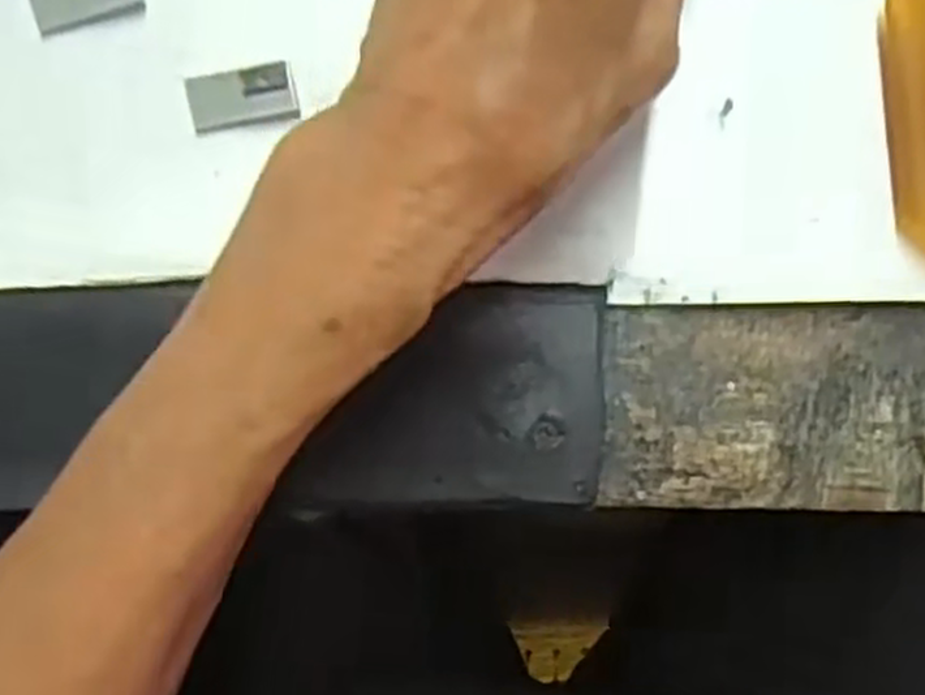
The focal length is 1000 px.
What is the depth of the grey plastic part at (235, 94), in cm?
26.4
